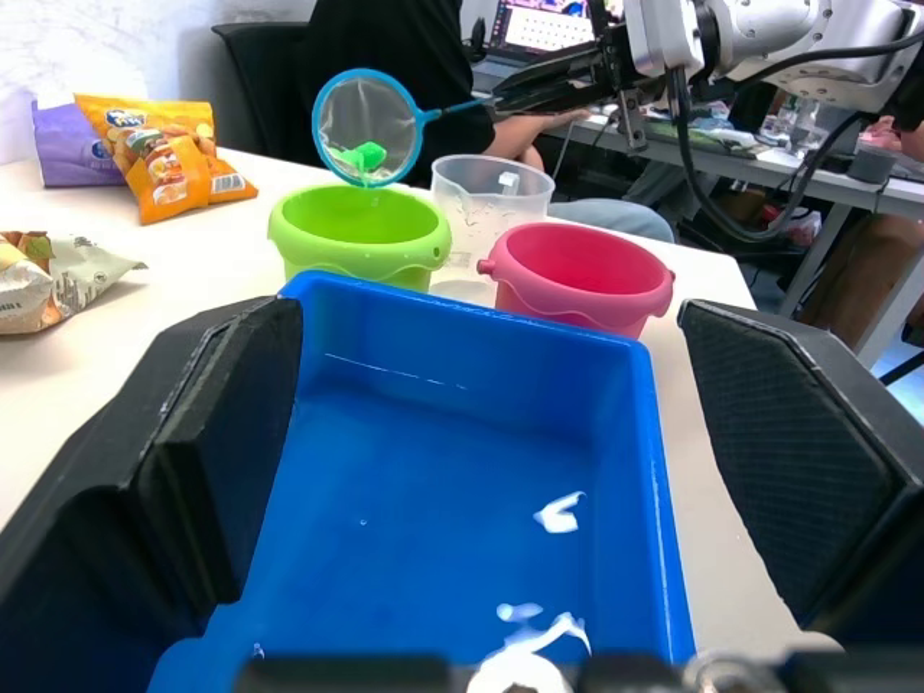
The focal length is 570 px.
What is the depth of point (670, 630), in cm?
16.7
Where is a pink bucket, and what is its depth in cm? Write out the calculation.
Location: (617, 296)
Opposite edges: (490, 257), (672, 295)
Size in pixels = sqrt((672 - 490)^2 + (295 - 257)^2) = 186 px
True size ≈ 11.3 cm
Distance from the camera = focal length * true size / size in pixels = 570 * 11.3 / 186 = 34.6 cm
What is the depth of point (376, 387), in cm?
33.3
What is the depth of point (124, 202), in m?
0.557
